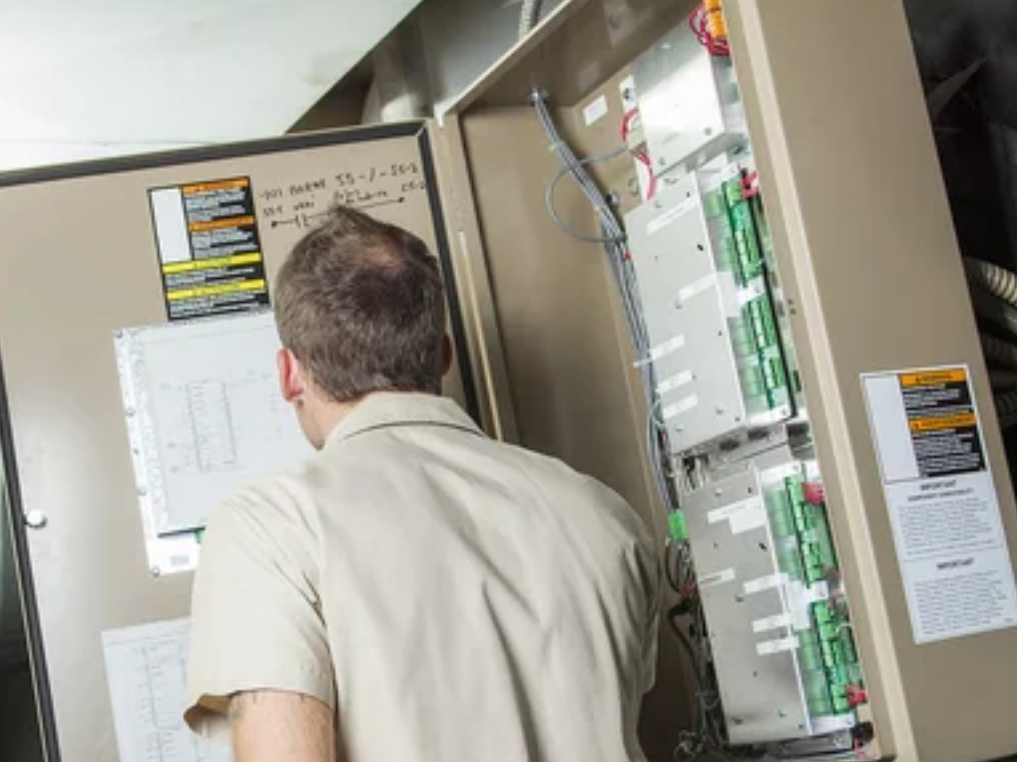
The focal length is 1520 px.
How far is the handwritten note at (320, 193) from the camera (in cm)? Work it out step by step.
Edges: (257, 199), (429, 199)
Actual size ≈ 27.2 cm
Size in the image = 429 − 257 = 172 px
Depth = focal length × actual size / size in the image = 1520 × 27.2 / 172 = 240.4 cm
